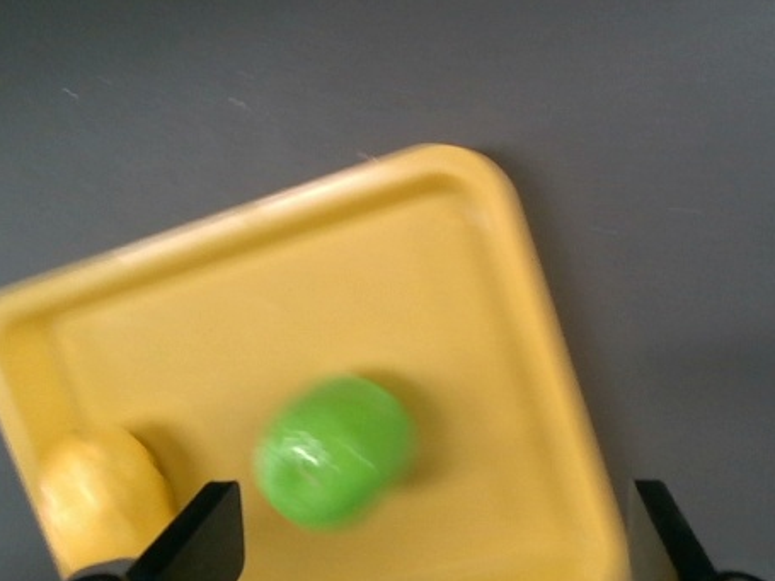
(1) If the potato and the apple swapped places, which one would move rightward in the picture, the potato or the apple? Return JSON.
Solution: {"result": "the potato"}
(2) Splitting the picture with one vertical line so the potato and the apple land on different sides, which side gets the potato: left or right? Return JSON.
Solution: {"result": "left"}
